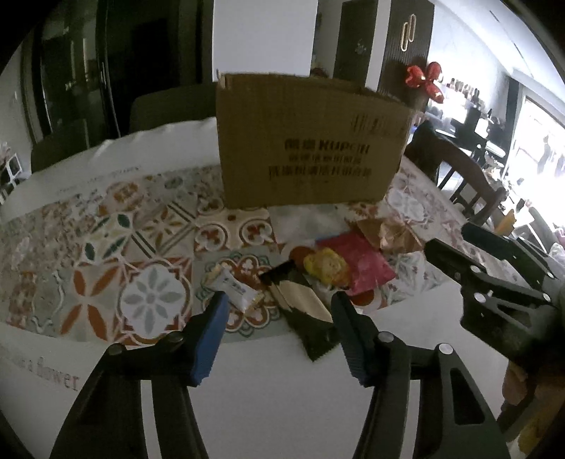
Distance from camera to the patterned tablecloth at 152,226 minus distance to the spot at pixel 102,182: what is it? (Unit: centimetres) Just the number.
-7.1

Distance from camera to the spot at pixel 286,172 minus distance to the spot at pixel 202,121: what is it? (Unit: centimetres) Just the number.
-27.5

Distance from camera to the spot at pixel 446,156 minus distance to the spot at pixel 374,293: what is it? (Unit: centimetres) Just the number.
26.4

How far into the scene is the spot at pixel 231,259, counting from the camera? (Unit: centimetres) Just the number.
21.9

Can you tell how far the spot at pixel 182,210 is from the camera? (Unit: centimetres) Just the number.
26.4

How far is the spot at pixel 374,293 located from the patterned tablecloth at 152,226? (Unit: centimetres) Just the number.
27.1

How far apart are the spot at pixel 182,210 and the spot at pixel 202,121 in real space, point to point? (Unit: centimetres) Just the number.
39.7

